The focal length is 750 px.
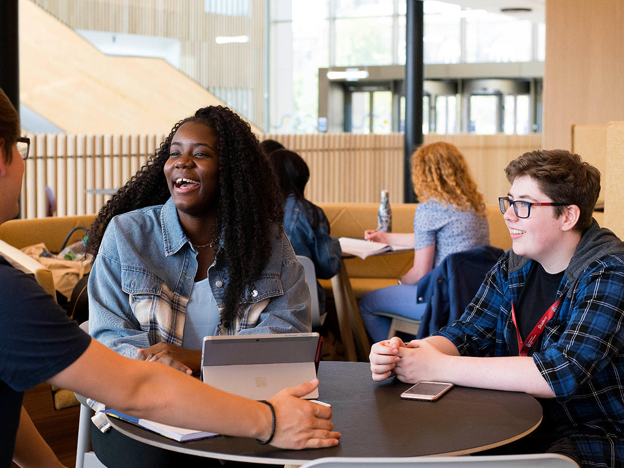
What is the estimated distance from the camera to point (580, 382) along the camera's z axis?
5.84 ft

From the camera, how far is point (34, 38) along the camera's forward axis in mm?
12541

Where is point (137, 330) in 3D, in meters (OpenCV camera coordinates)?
(-0.49, 0.27, 2.09)

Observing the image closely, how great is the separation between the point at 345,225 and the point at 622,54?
11.0ft

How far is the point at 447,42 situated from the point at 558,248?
17.2 meters

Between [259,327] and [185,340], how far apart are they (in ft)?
0.74

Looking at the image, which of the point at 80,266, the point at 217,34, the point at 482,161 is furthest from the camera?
the point at 217,34

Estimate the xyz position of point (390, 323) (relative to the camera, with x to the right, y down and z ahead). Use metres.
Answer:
(0.47, 0.54, 4.56)

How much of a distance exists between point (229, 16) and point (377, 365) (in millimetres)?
14359

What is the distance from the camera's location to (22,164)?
1.34 m

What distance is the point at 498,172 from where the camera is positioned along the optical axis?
1274 centimetres

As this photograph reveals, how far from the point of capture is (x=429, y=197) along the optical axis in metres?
4.31

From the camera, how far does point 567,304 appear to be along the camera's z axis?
193 centimetres

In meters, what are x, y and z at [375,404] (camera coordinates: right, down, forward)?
(0.15, 0.40, 1.77)

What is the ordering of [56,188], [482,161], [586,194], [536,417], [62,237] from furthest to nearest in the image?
[482,161], [56,188], [62,237], [586,194], [536,417]

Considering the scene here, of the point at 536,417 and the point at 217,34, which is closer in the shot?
the point at 536,417

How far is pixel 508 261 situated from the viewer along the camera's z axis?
2.18 metres

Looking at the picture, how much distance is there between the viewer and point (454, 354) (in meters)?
2.15

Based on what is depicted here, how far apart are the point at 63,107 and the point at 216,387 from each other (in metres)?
12.6

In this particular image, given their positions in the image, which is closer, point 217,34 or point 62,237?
point 62,237

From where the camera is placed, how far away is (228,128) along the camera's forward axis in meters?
2.34

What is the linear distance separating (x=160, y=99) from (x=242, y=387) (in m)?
13.5
